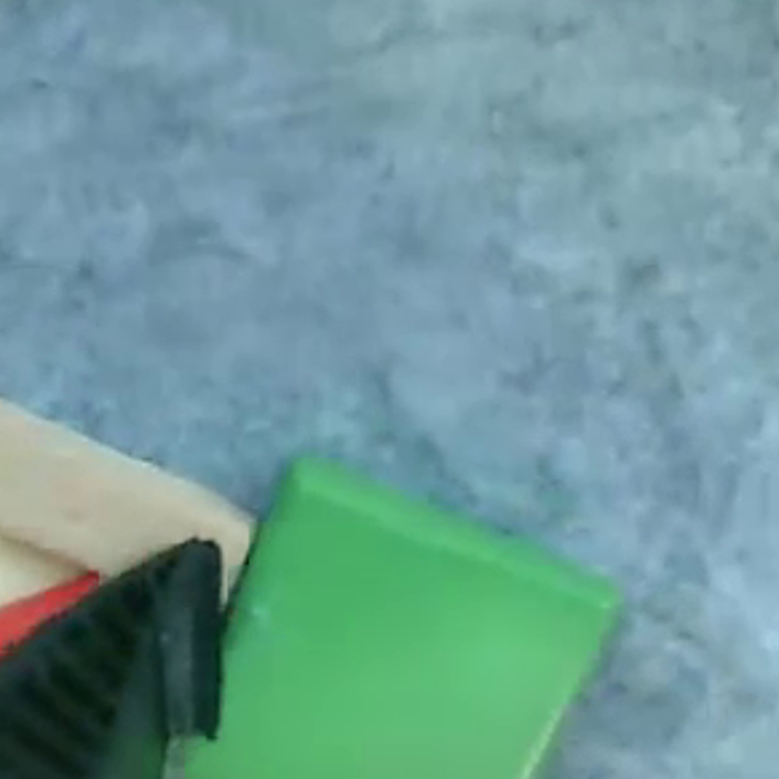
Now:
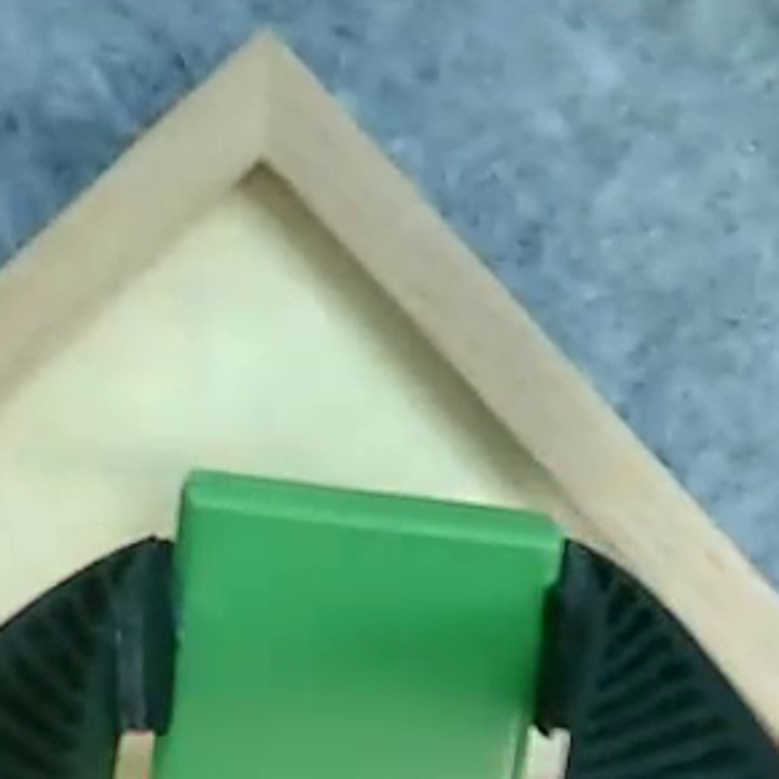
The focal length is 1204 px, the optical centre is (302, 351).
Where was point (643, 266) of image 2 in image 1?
out of view
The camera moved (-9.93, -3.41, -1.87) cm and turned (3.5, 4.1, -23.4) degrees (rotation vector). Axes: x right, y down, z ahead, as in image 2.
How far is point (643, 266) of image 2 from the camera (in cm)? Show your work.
Match in image 1: out of view, so can't triangulate
Estimated depth ≈ 14.0 cm
